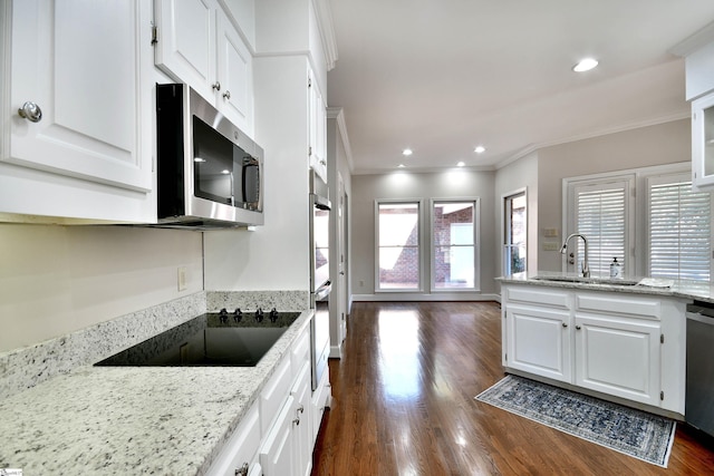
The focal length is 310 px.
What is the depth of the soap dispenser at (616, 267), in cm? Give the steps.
Edge pixels: (615, 256), (615, 279)
True size ≈ 18.6 cm
Size in the image = 279 - 256 = 23 px
Depth = focal length * true size / size in the image = 310 * 18.6 / 23 = 250.7 cm
